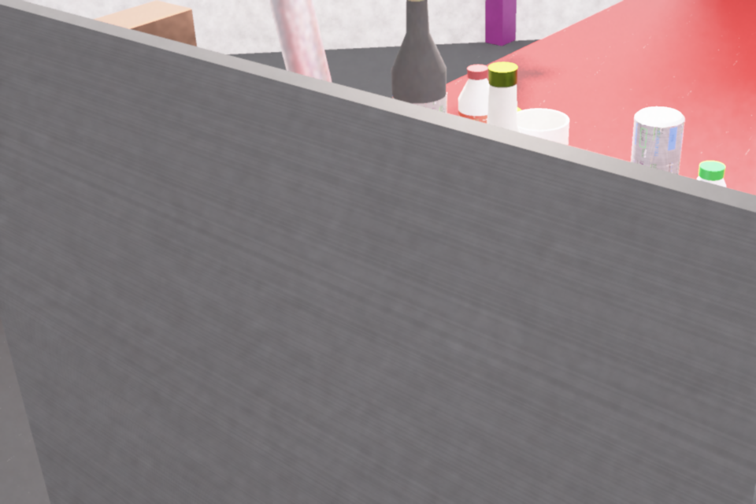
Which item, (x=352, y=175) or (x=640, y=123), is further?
(x=640, y=123)

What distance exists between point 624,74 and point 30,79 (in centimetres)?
119.1

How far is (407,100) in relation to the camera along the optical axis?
1.40 metres

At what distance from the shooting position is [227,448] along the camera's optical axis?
3.449ft

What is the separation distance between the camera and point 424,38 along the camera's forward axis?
1.37m

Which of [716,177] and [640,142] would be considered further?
[640,142]

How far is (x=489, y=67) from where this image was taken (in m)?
1.06

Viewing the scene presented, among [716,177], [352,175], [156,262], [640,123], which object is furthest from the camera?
[640,123]

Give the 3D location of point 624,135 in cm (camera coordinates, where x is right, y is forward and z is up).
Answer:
(39.6, 164.3, 18.7)

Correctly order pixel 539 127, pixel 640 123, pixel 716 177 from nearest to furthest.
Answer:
pixel 716 177, pixel 640 123, pixel 539 127

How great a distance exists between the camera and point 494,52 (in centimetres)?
440.4

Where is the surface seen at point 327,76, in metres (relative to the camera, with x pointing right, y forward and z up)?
(-0.071, 1.435, 0.245)

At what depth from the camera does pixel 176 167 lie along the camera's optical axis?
2.975 ft

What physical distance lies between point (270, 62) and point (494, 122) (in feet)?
11.37

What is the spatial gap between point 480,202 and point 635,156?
78.8 cm

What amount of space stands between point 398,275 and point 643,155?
0.73 m

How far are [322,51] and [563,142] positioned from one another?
366mm

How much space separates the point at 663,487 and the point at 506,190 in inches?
8.76

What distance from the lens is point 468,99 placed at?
1495 mm

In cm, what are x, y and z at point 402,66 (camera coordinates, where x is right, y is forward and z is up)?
(3.2, 138.2, 25.0)

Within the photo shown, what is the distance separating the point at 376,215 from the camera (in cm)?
75.6

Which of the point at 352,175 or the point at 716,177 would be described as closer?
the point at 352,175

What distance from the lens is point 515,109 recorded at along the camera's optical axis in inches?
42.18
